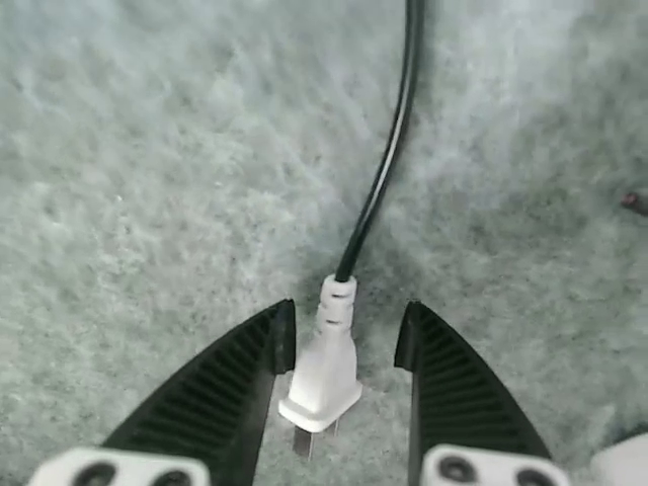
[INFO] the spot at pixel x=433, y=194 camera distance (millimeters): 111
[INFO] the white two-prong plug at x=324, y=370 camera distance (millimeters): 119
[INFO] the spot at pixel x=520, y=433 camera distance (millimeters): 82
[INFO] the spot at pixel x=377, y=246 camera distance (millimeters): 118
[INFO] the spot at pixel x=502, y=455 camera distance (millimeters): 76
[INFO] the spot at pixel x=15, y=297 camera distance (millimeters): 127
